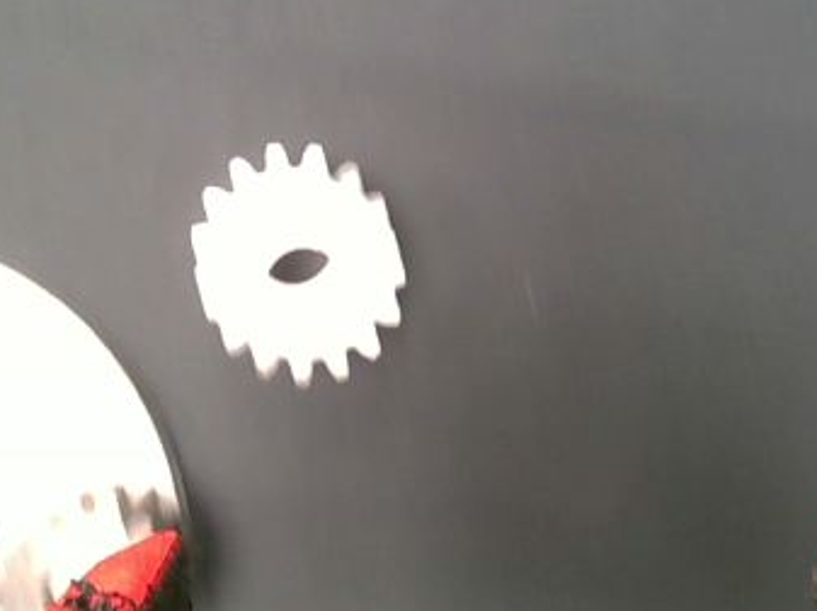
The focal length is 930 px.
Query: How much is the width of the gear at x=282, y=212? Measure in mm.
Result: Best guess: 47 millimetres.
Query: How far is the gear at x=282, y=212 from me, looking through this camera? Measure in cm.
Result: Looks like 21.9 centimetres.
